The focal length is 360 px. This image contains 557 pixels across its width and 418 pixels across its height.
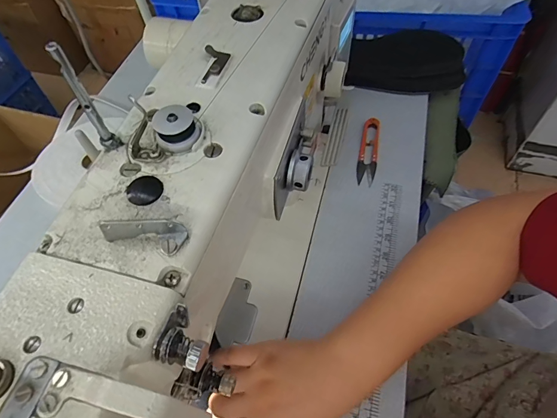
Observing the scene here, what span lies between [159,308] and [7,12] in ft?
6.807

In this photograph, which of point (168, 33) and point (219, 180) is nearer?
point (219, 180)

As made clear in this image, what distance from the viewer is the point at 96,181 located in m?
0.220

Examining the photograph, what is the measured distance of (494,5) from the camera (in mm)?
614

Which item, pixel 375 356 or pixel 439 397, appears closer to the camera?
pixel 375 356

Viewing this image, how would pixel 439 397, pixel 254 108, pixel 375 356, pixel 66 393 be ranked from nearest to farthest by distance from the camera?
pixel 66 393 < pixel 254 108 < pixel 375 356 < pixel 439 397

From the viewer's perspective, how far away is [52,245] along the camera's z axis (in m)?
0.198

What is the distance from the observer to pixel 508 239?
11.73 inches

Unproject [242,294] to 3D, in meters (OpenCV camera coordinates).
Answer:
(-0.041, 0.098, 0.420)

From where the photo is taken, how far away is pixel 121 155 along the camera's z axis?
0.760ft

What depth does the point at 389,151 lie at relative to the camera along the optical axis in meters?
0.529

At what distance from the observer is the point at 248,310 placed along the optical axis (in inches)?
16.08

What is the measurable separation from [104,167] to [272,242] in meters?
0.256

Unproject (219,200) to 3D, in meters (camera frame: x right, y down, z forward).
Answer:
(-0.035, -0.005, 0.213)

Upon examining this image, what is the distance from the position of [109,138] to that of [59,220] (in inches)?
2.32

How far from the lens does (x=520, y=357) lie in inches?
19.43

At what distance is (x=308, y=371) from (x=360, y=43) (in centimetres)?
50.4

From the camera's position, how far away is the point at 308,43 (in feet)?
1.059

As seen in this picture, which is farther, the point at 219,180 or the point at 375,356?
the point at 375,356

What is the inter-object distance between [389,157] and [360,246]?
0.509ft

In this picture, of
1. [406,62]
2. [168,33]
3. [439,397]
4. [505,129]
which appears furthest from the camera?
[505,129]

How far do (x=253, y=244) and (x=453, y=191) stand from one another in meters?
0.651

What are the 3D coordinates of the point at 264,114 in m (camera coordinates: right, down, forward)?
(-0.010, -0.066, 0.253)
